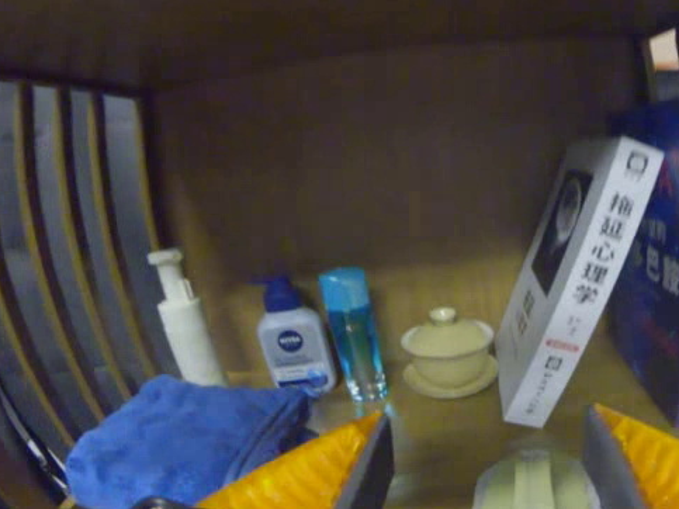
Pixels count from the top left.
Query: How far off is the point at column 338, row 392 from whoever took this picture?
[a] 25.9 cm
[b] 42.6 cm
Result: b
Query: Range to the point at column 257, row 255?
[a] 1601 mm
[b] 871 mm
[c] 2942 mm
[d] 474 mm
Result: d
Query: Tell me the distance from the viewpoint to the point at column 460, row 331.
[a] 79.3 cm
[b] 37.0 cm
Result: b
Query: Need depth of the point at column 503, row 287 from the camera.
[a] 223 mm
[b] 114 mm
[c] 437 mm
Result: c
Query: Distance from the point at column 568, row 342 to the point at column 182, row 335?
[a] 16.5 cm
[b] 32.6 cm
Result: b
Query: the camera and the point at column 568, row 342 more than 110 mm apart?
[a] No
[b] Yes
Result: b
